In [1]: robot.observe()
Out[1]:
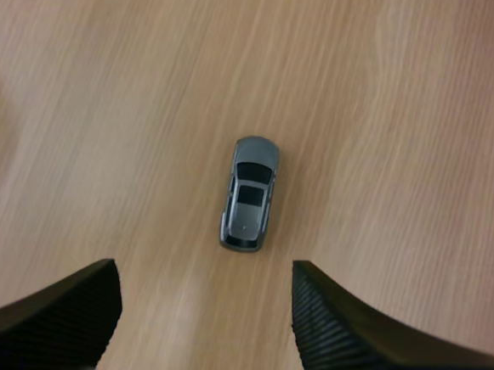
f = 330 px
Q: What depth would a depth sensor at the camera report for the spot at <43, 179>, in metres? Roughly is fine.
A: 0.20 m
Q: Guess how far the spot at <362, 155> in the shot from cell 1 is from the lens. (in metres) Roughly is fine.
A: 0.21 m
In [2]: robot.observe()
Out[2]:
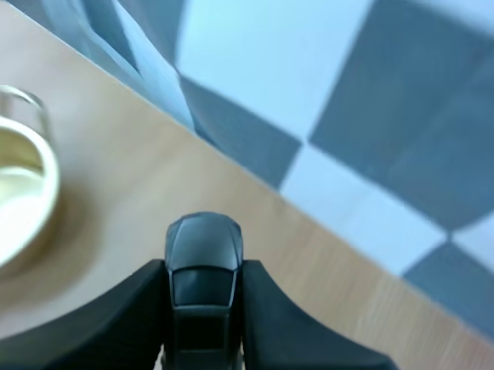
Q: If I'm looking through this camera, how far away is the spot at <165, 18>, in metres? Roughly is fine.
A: 0.33 m
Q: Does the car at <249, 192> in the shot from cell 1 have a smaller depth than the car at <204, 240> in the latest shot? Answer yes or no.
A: No
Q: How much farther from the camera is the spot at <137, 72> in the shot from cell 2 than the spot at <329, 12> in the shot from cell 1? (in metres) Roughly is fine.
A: 0.30 m
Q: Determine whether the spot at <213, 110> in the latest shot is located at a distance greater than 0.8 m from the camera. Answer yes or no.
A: No
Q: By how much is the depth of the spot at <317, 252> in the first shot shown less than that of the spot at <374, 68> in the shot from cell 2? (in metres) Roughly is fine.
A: 0.04 m
